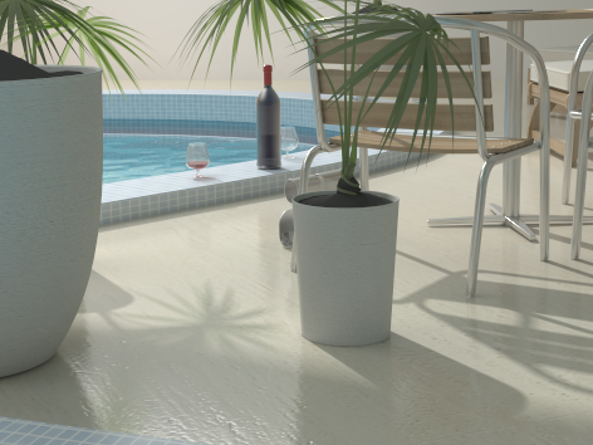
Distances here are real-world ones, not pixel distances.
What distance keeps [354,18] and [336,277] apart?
60 cm

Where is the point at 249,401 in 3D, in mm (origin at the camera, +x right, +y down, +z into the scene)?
(-95, 356, 2230)

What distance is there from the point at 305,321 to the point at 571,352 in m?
0.59

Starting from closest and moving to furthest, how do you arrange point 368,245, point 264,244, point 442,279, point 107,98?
point 368,245 → point 442,279 → point 264,244 → point 107,98

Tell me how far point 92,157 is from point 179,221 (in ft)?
5.55

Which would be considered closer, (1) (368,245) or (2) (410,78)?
(2) (410,78)

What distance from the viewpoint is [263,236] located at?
12.3ft

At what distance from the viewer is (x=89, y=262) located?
2427 millimetres

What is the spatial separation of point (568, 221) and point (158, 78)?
7847mm

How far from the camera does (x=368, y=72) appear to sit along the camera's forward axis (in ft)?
7.16

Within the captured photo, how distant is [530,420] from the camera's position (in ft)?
7.04

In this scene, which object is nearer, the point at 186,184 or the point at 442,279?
the point at 442,279

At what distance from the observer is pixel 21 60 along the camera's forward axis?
2.33 m

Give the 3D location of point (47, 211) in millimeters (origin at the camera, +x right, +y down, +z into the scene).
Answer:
(-506, -21, 2226)

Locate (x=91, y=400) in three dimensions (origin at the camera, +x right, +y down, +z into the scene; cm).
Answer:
(-41, 36, 223)

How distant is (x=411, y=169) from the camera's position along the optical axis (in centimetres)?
520

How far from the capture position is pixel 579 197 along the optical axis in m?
3.37

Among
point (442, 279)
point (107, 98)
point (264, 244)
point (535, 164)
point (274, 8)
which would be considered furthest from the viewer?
point (107, 98)

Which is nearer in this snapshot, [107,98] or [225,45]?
[107,98]

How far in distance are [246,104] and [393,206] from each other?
19.5 feet

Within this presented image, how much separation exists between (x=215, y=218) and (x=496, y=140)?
118cm

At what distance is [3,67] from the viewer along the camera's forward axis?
7.43 feet

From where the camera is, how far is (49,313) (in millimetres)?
2325
